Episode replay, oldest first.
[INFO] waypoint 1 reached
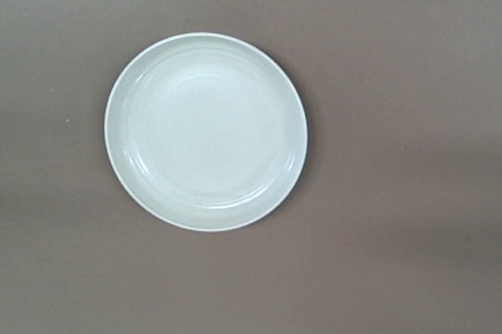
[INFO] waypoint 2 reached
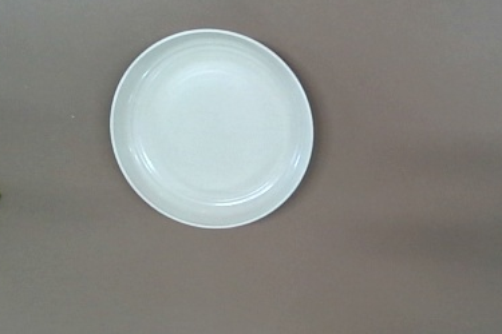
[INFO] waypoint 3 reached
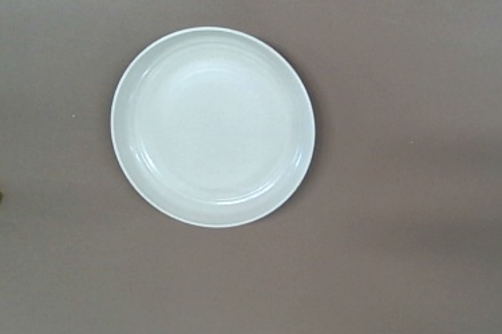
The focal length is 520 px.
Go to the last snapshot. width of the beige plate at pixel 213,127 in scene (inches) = 7.9
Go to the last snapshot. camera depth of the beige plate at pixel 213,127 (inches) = 20.6
